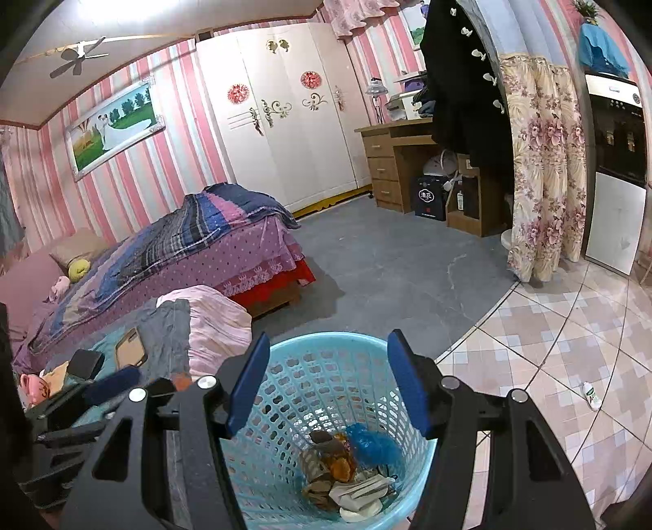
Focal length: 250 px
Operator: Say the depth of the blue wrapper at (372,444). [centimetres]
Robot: 32 centimetres
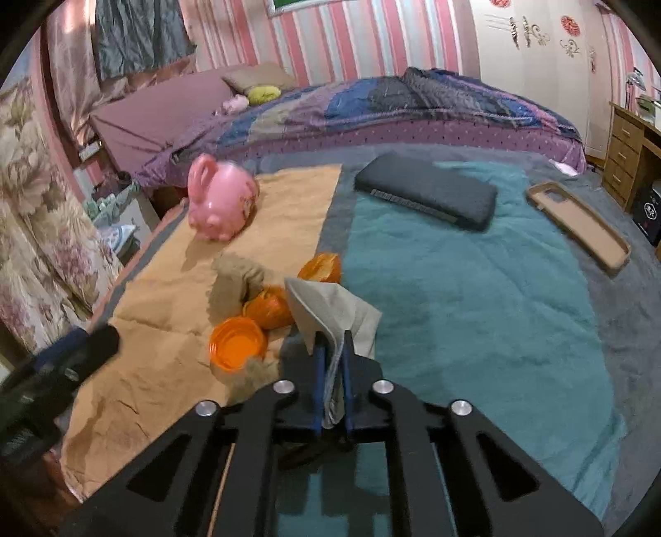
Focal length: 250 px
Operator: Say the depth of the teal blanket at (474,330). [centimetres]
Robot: 14 centimetres
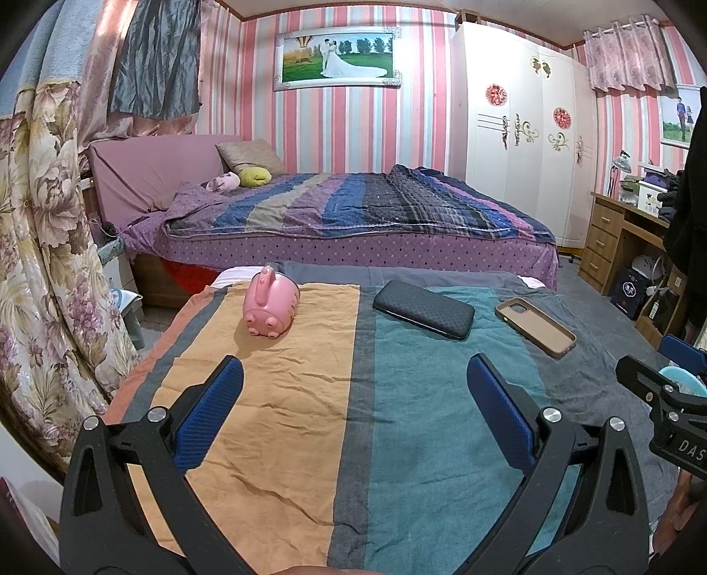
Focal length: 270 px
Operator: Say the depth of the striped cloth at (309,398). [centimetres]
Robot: 27 centimetres
